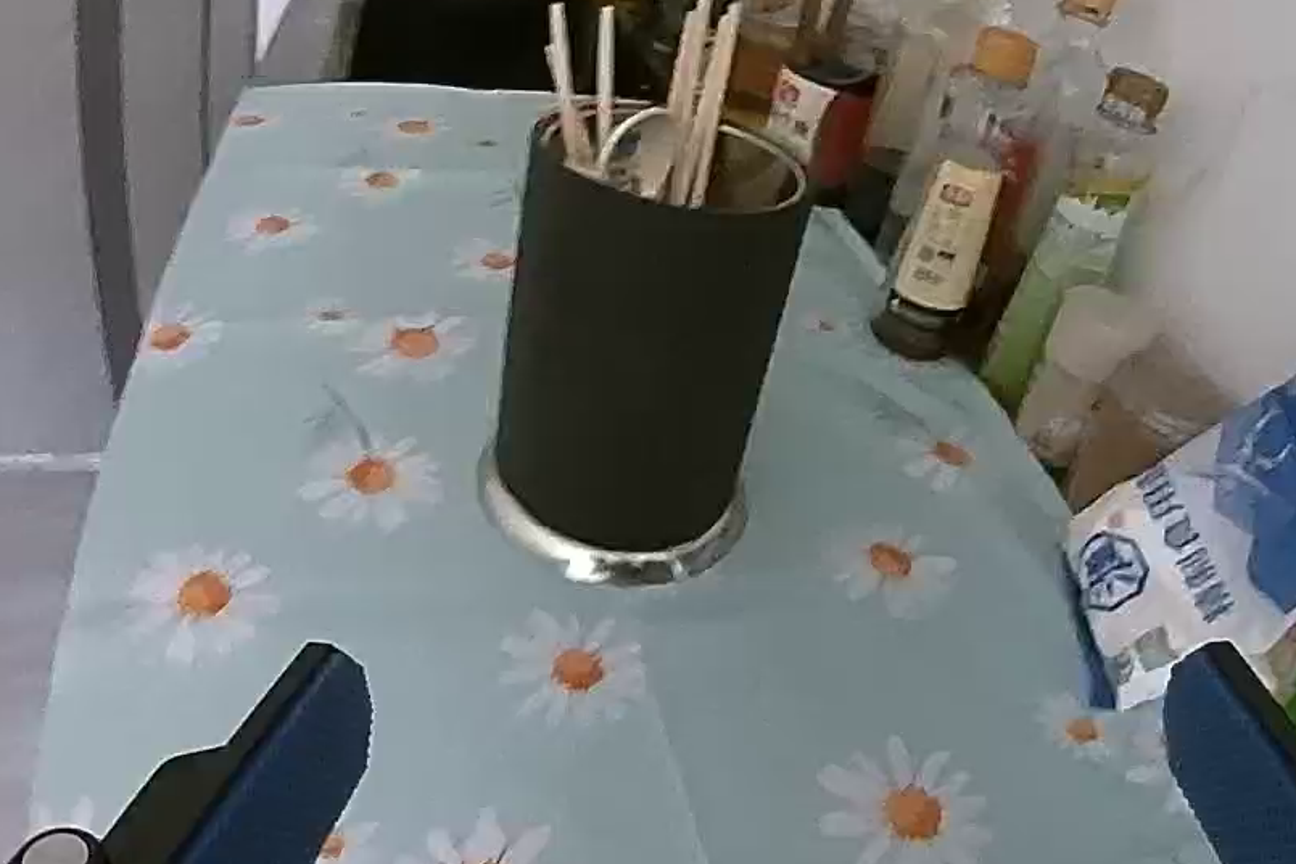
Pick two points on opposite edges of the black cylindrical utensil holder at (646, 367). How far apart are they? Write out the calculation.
True size ≈ 10.0 cm
Edge pixels: (507, 333), (767, 368)
Size in the image = √((767 − 507)² + (368 − 333)²) = 262 px
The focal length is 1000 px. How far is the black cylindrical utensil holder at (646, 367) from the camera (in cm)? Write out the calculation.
Distance from the camera = focal length × true size / size in the image = 1000 × 10.0 / 262 = 38.2 cm
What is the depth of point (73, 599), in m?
0.307
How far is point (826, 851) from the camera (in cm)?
31.3
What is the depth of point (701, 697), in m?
0.359
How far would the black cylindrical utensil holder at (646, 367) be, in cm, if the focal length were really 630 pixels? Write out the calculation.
Distance from the camera = focal length × true size / size in the image = 630 × 10.0 / 262 = 24.0 cm
